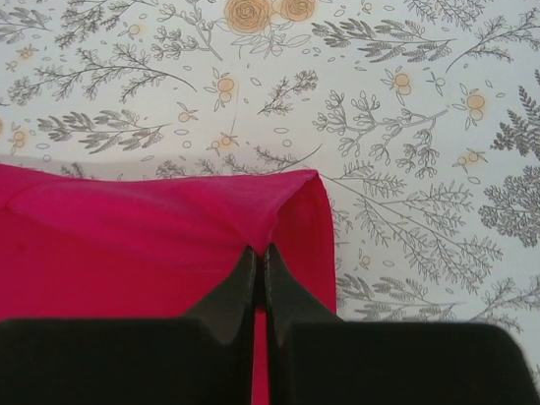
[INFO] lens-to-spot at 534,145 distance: 11.4in.
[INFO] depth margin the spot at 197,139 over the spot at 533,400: 10.8in.
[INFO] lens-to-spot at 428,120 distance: 11.7in.
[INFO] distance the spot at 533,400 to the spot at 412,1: 13.6in.
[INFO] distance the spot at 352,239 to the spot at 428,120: 4.3in.
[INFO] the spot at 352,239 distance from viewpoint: 11.3in.
